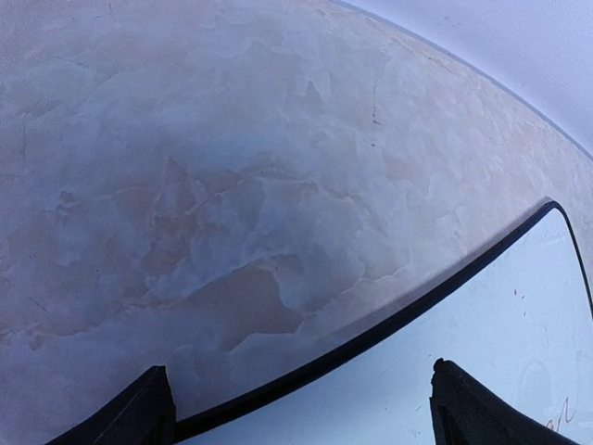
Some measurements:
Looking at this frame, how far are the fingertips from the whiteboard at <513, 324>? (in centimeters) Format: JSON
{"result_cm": 14.8}
